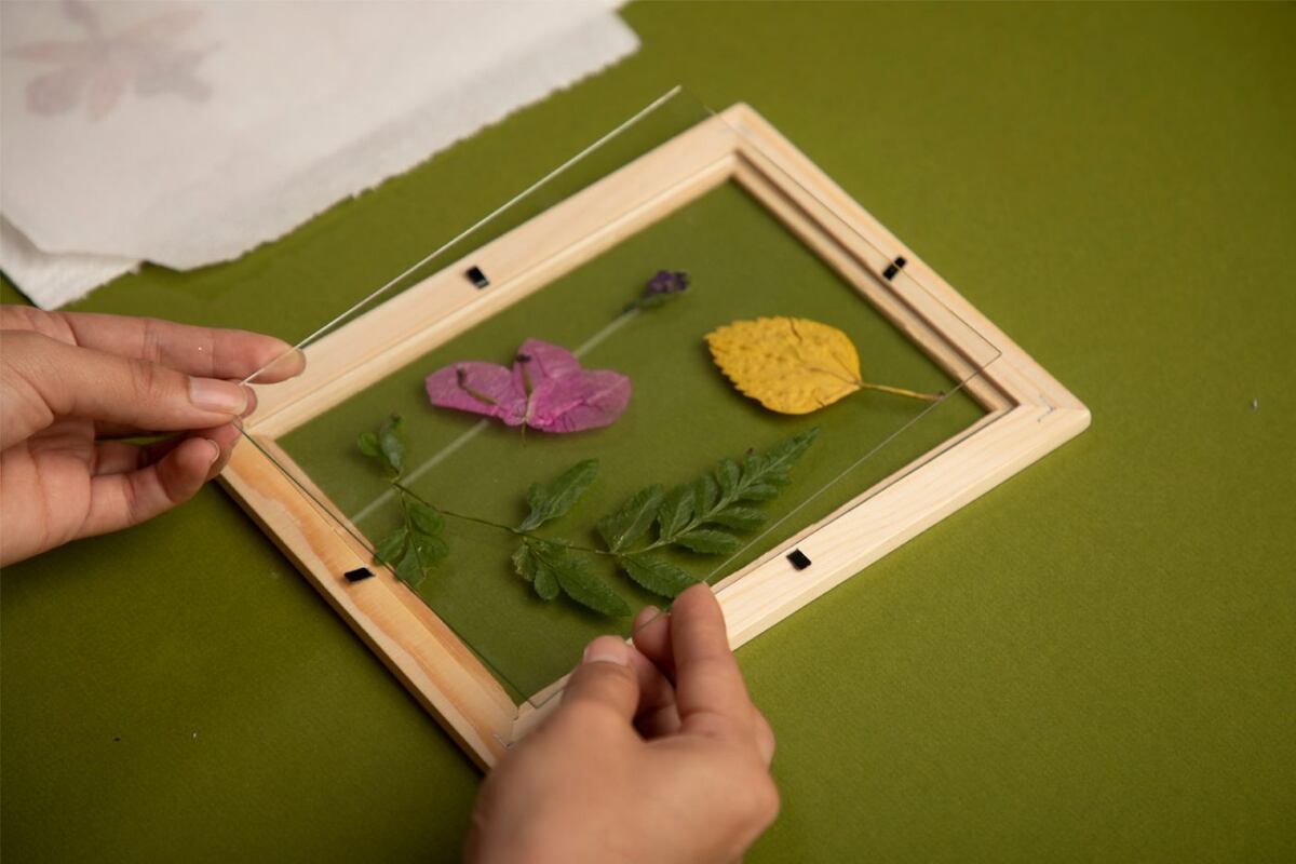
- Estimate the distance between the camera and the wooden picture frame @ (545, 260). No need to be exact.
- ~621 mm
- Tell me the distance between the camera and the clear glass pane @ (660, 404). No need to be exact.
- ~598 mm
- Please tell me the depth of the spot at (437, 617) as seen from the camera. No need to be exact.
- ~561 mm
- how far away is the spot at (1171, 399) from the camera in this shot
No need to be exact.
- ~617 mm
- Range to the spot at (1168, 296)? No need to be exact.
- ~640 mm
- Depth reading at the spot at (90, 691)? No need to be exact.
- ~566 mm
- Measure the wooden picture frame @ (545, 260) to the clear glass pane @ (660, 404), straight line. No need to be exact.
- ~60 mm
